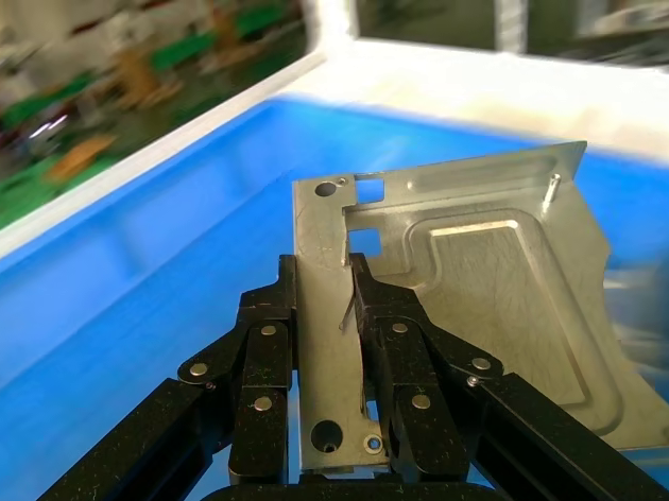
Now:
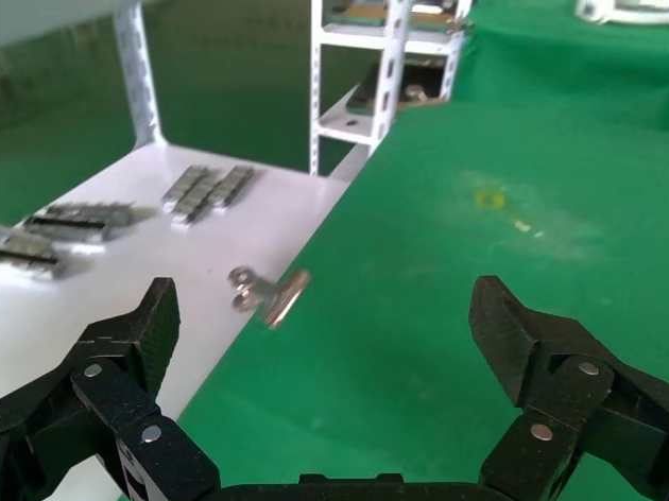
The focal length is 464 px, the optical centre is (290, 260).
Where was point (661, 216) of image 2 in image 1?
out of view
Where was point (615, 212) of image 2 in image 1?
out of view
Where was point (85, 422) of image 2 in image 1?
on the gripper
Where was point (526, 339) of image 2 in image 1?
on the gripper
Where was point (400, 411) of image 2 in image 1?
out of view
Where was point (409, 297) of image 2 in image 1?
out of view
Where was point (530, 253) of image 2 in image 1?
out of view
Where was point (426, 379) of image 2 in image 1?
out of view
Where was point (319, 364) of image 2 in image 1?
out of view
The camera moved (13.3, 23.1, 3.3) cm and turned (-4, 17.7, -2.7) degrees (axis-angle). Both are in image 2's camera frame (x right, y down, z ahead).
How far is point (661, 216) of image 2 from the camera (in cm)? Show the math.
Same point in image 1: out of view, so can't triangulate
Estimated depth ≈ 49.6 cm
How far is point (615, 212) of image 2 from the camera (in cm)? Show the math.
Same point in image 1: out of view, so can't triangulate
Estimated depth ≈ 50.1 cm
